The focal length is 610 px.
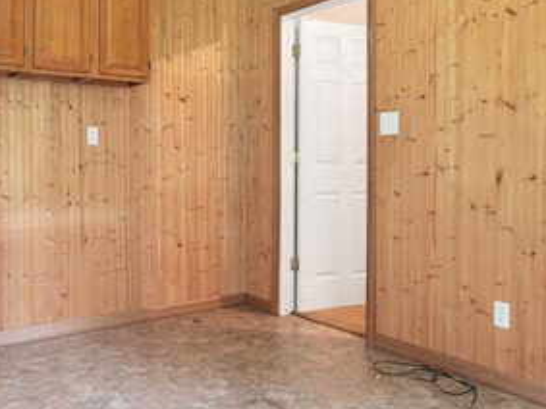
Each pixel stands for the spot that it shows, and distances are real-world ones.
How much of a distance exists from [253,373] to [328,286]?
4.93 ft

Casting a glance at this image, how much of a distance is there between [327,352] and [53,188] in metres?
1.97

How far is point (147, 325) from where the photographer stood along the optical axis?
160 inches

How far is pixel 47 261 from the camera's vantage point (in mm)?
3737

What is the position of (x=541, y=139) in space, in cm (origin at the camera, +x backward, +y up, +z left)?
(-289, 30, -120)

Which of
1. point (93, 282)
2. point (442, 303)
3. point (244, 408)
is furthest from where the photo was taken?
point (93, 282)

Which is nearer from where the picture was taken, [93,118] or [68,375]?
[68,375]

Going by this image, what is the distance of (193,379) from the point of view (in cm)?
309

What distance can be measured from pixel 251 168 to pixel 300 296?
1.00 metres

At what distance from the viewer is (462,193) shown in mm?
3229

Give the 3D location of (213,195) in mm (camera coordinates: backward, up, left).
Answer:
(-4492, 68, 460)

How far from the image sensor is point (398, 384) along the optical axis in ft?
10.2

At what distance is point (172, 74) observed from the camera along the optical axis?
4.23m

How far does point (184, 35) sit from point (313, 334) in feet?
7.38

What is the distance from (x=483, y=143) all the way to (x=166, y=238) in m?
2.20

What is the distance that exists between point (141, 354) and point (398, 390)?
142 centimetres

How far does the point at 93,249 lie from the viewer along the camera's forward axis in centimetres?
393

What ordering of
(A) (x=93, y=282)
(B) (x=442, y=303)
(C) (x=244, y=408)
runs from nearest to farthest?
(C) (x=244, y=408), (B) (x=442, y=303), (A) (x=93, y=282)

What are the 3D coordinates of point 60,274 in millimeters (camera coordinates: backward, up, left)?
(-3792, -453, 1375)

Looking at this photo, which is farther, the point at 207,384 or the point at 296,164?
the point at 296,164

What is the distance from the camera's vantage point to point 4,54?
3.19 meters

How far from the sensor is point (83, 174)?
3.88m
